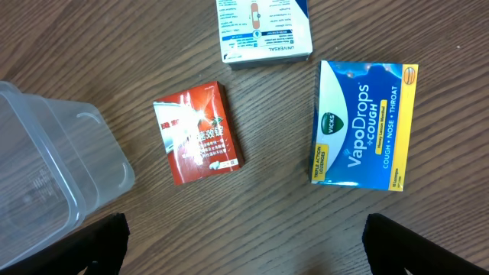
Tell me the width of the red cardboard box at x=202, y=149 in the real world. Roughly is fine. Answer: 0.07 m wide.
Range to the red cardboard box at x=202, y=149? Roughly is fine. Answer: 0.24 m or so.
